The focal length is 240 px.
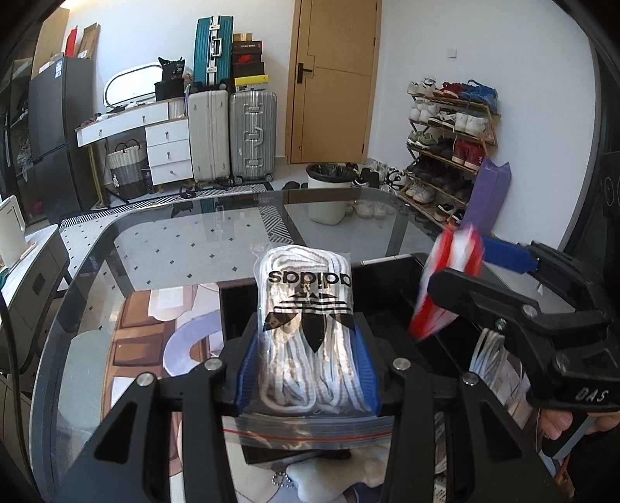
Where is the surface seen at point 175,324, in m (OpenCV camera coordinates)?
(-0.137, 0.069, 0.210)

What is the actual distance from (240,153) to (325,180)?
0.883 meters

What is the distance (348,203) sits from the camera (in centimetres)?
53.4

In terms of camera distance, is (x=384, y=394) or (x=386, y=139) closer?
(x=384, y=394)

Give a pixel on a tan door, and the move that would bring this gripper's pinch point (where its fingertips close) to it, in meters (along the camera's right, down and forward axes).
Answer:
(333,81), offset (0.241, -1.782, 1.747)

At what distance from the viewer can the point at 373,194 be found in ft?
1.871

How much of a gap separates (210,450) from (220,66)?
1924 mm

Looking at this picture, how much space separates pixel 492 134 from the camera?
99.7 centimetres

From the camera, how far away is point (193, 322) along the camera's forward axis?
0.710ft

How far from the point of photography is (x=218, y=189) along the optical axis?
1675 millimetres

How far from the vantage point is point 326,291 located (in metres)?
0.119

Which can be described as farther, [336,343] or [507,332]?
[336,343]

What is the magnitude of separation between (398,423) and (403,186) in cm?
205.6

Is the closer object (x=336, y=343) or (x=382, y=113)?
(x=336, y=343)

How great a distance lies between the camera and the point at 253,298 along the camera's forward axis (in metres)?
0.168

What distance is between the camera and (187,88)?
123.6 centimetres

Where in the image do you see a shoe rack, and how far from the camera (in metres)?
(449, 142), 1.304 metres

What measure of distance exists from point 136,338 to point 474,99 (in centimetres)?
168.4

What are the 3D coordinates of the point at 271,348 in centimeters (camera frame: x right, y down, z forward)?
(-1.6, 3.9, 9.6)
